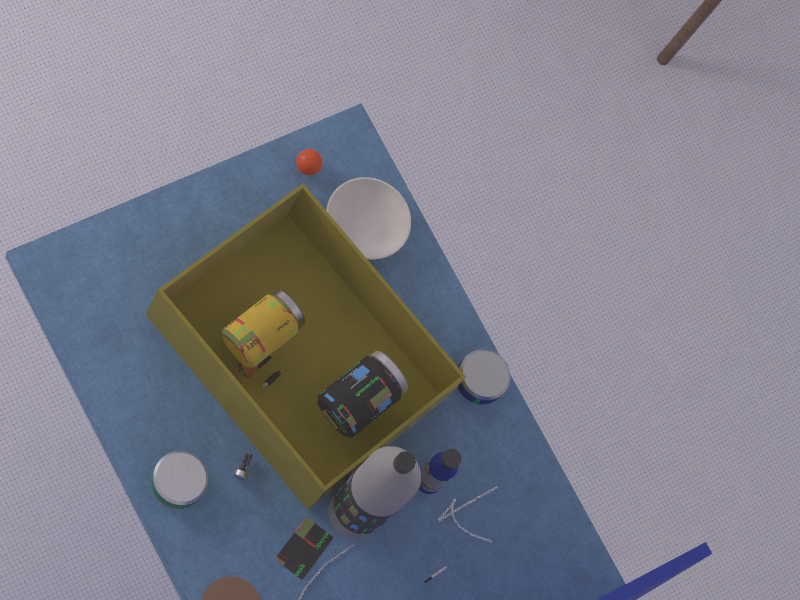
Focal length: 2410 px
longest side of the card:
8 centimetres.
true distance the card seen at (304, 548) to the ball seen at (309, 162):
63 centimetres.
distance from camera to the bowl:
393 centimetres.
